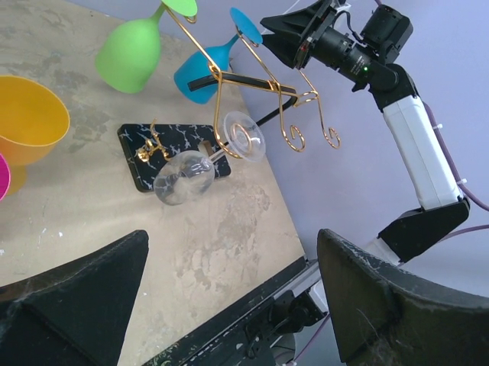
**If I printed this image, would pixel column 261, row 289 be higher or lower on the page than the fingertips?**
Pixel column 261, row 289 is lower in the image.

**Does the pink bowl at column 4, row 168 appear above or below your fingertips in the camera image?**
In the camera image, the pink bowl at column 4, row 168 is above the fingertips.

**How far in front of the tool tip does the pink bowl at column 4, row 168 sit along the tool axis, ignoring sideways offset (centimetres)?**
I'd say 12.0 cm.

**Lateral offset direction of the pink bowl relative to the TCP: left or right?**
The pink bowl? left.

